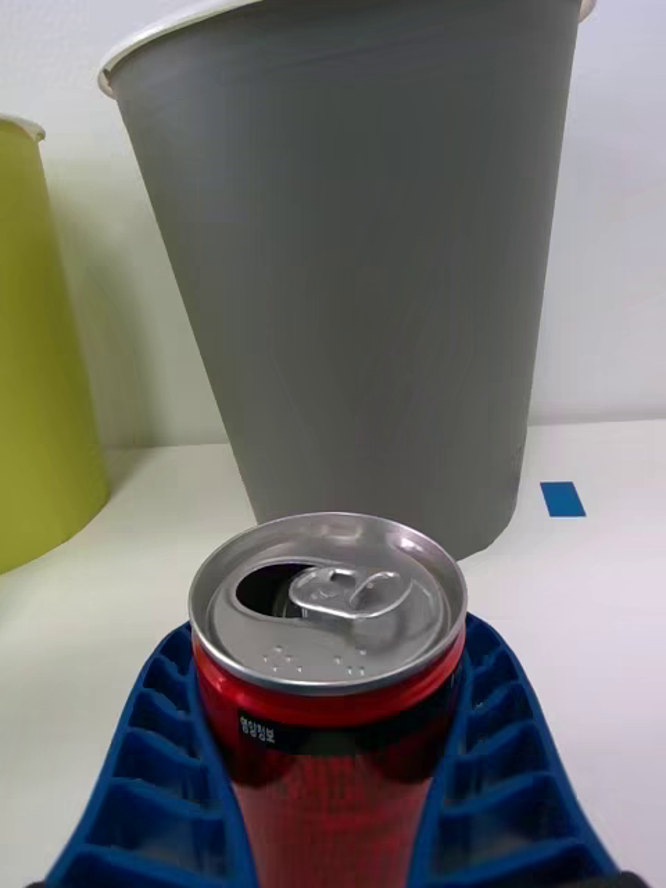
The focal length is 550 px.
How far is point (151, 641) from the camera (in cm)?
24.7
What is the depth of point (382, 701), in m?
0.092
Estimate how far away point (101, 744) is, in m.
0.201
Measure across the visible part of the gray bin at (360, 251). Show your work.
True size ≈ 16.5 cm
Edges: (162, 233), (542, 282)
Size in pixels = √((542 - 162)² + (282 - 233)²) = 383 px
